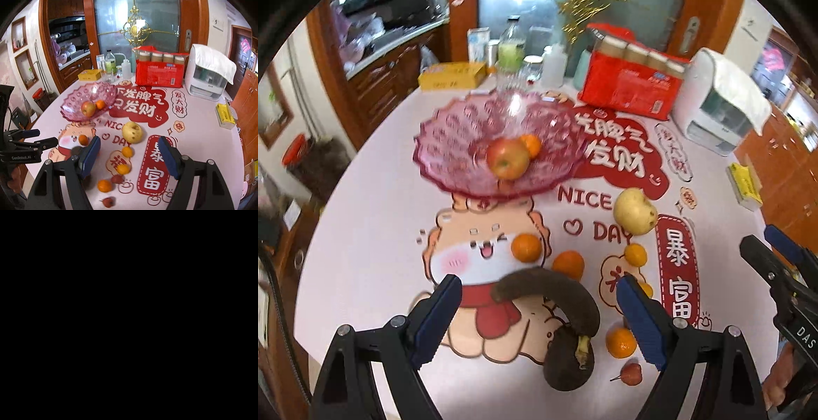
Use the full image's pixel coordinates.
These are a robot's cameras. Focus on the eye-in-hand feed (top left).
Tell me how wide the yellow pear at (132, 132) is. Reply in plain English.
Something like 0.077 m.

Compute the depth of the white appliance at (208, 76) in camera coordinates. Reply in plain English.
The depth is 0.372 m.

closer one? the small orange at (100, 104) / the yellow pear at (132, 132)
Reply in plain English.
The yellow pear, it seems.

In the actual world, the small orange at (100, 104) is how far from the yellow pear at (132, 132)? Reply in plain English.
It's about 0.210 m.

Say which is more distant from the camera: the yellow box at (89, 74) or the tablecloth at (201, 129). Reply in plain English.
The yellow box, I'd say.

